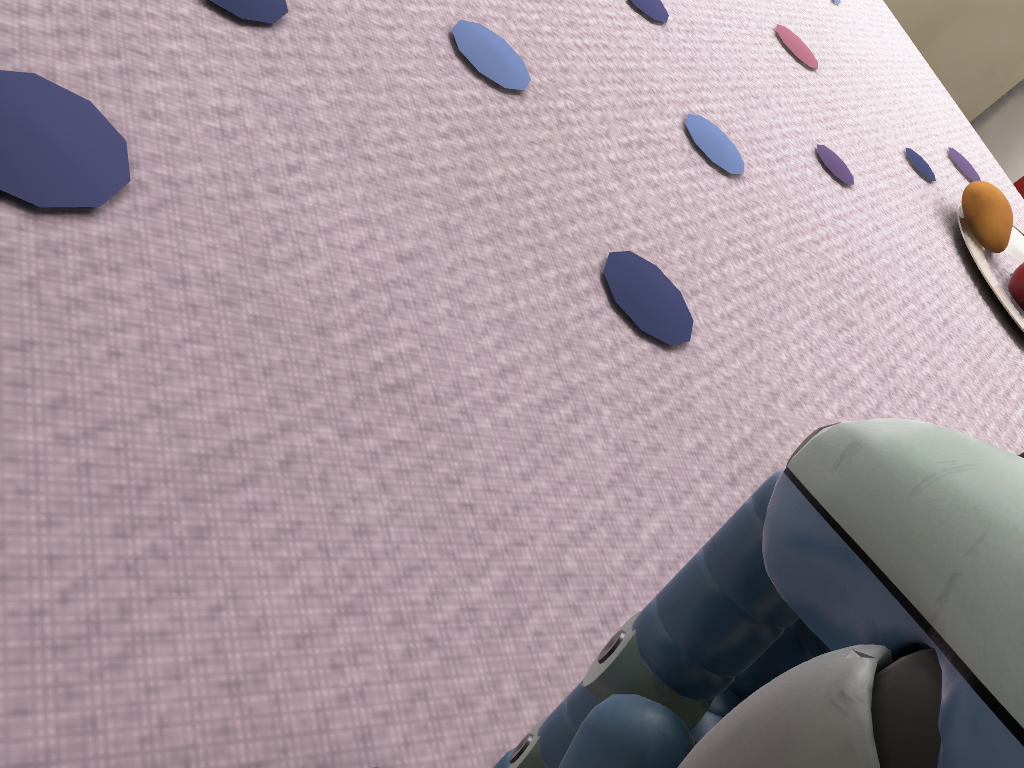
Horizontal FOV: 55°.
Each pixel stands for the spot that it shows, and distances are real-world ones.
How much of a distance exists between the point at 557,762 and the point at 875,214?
0.799 meters

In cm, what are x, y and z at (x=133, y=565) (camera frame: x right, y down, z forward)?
(-10.4, 5.0, 27.0)

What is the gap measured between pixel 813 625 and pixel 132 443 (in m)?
0.241

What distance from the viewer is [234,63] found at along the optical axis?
0.423 metres

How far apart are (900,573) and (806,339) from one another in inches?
21.93

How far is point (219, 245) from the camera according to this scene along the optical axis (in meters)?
0.357

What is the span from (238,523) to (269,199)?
0.483 feet

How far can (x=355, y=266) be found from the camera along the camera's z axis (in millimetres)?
396

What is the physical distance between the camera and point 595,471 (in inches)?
16.32

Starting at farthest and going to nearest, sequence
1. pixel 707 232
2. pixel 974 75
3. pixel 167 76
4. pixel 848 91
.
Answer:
pixel 974 75 > pixel 848 91 > pixel 707 232 > pixel 167 76

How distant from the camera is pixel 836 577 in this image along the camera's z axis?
0.091 meters

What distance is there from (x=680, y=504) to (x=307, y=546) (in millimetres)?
191

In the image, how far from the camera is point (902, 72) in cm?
123.5

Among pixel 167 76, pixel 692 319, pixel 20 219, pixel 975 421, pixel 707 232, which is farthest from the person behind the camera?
pixel 975 421

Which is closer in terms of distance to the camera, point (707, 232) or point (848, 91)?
point (707, 232)

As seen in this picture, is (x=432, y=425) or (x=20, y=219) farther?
(x=432, y=425)

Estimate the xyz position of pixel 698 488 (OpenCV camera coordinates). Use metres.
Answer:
(0.086, 0.048, 0.453)

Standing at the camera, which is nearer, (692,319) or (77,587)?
(77,587)

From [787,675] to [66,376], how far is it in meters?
0.262

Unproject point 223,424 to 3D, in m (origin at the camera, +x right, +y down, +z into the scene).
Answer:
(-0.092, 0.013, 0.314)

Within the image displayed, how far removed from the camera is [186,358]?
32.0 centimetres

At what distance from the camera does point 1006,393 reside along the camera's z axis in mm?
786

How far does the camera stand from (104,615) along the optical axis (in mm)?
257
